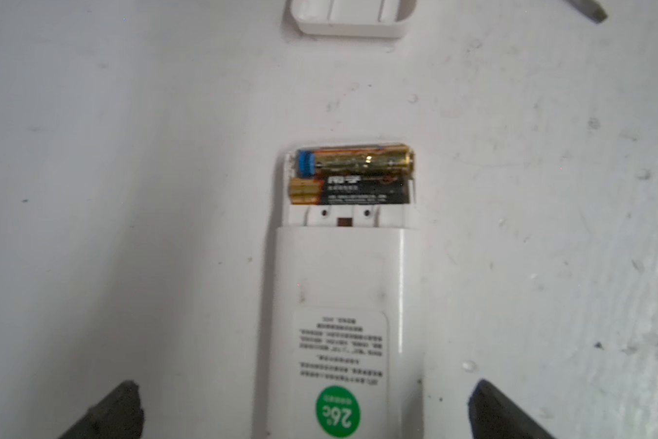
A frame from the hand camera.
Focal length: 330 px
What's the sideways correction so the jaws line up with the green round sticker? Answer: Right: 1.3 cm.
In the direction the gripper is pointing, how far off is the green round sticker? Answer: 0.8 cm.
